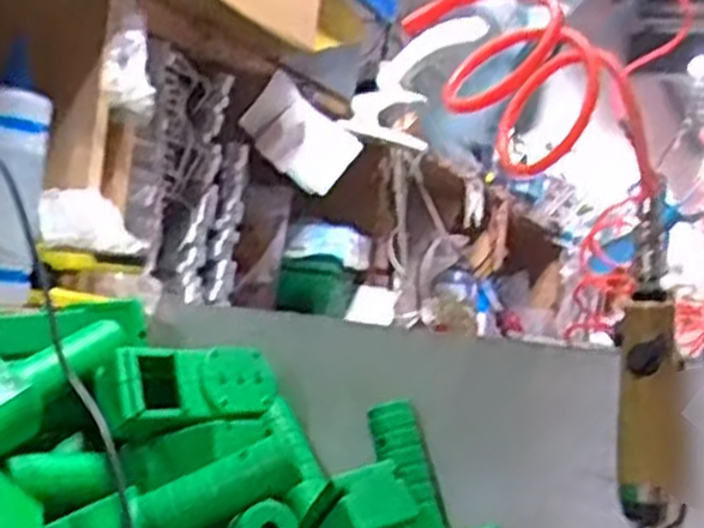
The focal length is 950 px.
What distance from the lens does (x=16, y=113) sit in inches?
31.35

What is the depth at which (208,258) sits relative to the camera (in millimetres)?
1041

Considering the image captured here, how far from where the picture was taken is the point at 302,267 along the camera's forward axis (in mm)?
1356

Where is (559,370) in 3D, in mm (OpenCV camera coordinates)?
(136, 70, 624)

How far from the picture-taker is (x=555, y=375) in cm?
62.8

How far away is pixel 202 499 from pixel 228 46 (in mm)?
604

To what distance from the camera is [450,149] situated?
5.690 feet

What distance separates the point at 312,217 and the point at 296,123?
297mm

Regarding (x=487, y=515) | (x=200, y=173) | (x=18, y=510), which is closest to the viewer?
(x=18, y=510)

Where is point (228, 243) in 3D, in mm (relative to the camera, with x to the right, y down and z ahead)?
(-137, -23, 1060)

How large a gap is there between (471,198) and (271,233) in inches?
22.22

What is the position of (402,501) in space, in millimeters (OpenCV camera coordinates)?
(34, 158, 634)

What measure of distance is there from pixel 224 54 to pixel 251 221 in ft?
1.190

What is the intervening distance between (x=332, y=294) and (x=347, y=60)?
0.336m

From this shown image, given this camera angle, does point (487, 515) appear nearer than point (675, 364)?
No

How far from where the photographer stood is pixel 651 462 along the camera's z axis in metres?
0.665

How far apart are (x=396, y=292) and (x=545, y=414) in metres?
0.748

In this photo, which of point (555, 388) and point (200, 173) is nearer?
point (555, 388)

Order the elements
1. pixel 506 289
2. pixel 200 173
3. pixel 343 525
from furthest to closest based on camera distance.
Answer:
pixel 506 289 > pixel 200 173 > pixel 343 525

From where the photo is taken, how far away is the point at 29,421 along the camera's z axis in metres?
0.609

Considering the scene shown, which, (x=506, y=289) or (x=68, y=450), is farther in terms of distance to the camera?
(x=506, y=289)

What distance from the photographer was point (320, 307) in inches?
53.66

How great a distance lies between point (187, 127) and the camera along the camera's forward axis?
1.019 metres
